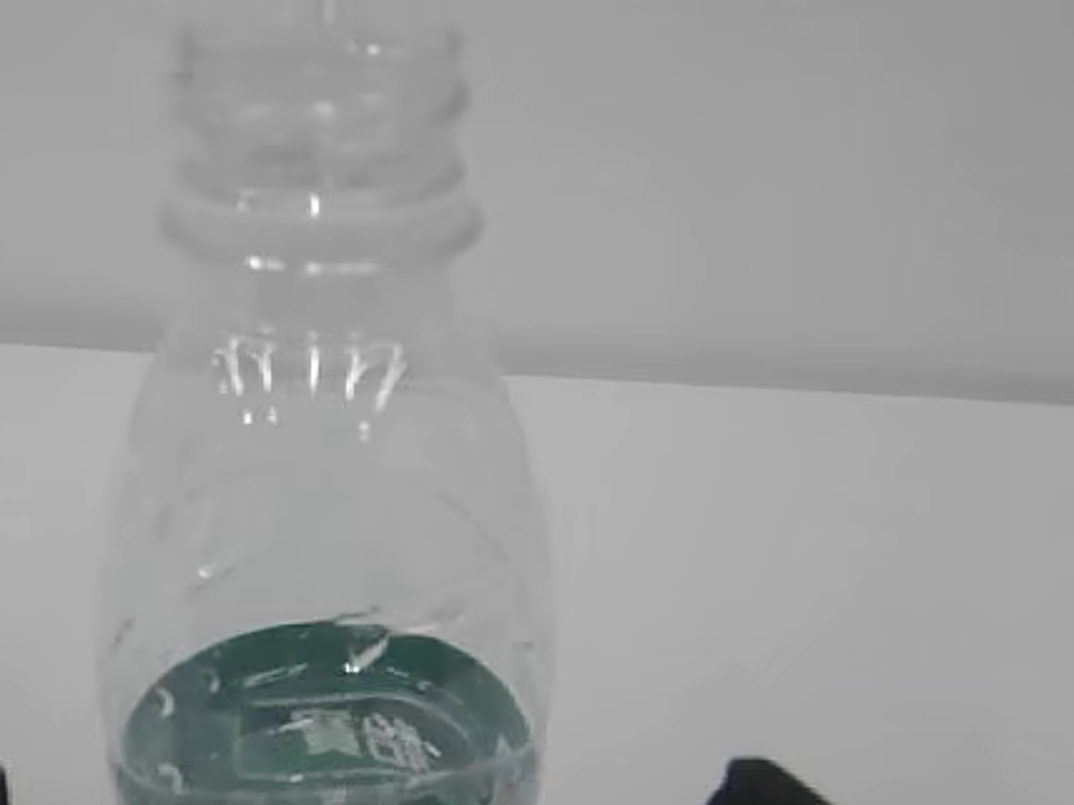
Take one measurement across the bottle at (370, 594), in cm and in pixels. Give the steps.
Actual size ≈ 12.3 cm
Opposite edges: (104, 594), (545, 594)
Size in pixels = 545 − 104 = 441 px
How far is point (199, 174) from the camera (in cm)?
44.2
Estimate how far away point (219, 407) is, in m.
0.43
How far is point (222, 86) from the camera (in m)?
0.42
